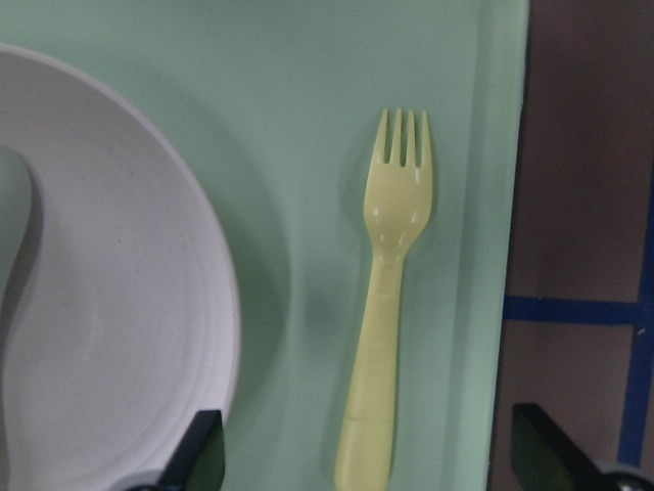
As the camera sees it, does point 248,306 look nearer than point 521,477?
No

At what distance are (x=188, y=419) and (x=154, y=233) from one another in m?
0.072

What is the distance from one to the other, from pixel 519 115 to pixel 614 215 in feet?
0.178

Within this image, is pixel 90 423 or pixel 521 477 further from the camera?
pixel 90 423

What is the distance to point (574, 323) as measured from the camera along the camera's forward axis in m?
0.189

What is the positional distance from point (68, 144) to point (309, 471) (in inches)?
6.21

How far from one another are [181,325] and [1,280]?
0.068 metres

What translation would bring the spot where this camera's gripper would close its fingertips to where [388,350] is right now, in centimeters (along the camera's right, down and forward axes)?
(1.1, -1.8, 2.4)

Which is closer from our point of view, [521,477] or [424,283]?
[521,477]

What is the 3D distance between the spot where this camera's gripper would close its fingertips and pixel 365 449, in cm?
3.4

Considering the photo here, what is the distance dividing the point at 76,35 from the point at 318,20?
93 mm

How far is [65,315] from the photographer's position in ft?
0.613

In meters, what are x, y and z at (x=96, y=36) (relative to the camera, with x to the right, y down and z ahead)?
(-0.089, -0.081, 0.181)

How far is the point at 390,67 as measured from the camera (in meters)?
0.181

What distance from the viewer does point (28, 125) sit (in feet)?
0.577

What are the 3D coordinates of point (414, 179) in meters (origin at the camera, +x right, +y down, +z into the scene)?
(0.033, -0.026, 0.181)

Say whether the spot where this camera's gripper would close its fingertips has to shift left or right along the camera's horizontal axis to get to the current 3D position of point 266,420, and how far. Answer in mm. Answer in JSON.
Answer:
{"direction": "left", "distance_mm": 38}

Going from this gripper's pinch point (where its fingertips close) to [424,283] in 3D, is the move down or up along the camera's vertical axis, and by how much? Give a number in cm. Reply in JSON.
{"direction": "up", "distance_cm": 4.3}

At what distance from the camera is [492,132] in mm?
183

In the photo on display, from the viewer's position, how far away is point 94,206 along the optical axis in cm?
18.1

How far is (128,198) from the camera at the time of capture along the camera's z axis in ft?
0.590

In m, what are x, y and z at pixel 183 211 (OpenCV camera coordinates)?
(-0.053, -0.013, 0.172)

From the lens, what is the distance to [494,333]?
0.616 feet

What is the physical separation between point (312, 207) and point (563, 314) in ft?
0.356

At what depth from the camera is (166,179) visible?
169mm
